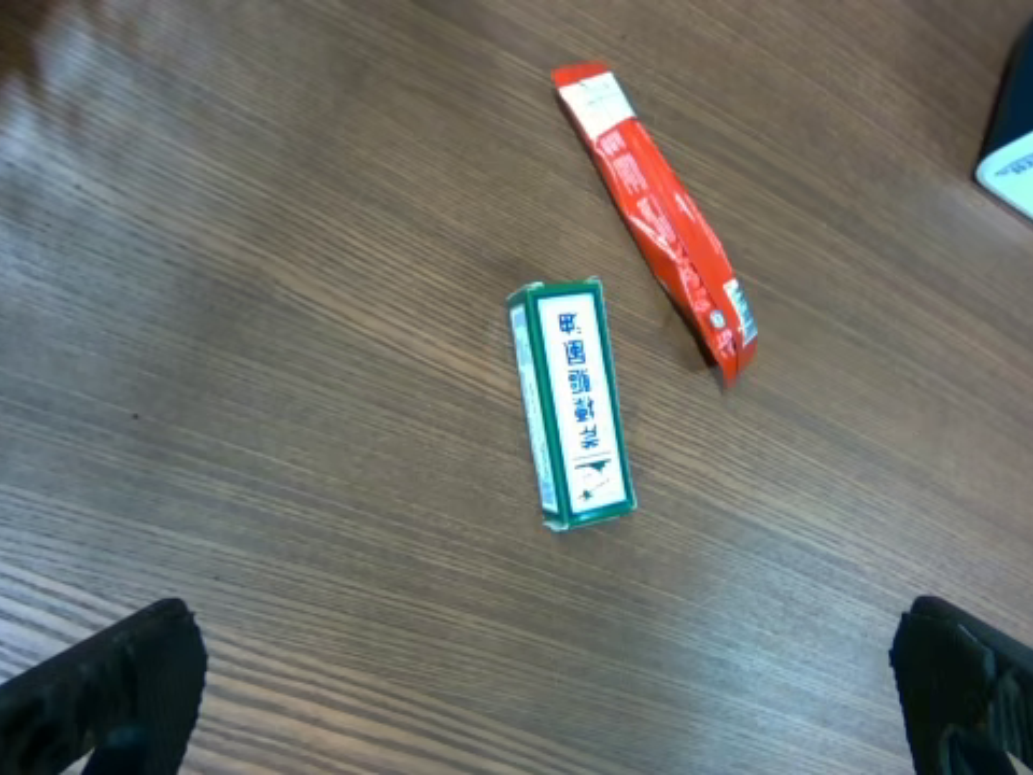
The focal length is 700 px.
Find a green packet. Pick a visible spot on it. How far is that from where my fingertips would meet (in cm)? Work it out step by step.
Where the fingertips would meet: pixel (546, 636), depth ≈ 9.5 cm
Green packet: pixel (558, 319), depth ≈ 27.1 cm
Forward = object depth − fingertip depth = 27.1 − 9.5 = 17.6 cm
Right of the fingertips ≈ 0.3 cm
Down from the fingertips ≈ -6.1 cm
Total distance = √(forward² + right² + down²) = √(17.6² + 0.3² + (-6.1)²) = 18.6 cm
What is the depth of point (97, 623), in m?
0.24
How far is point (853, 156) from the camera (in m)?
0.36
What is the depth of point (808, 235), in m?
0.35
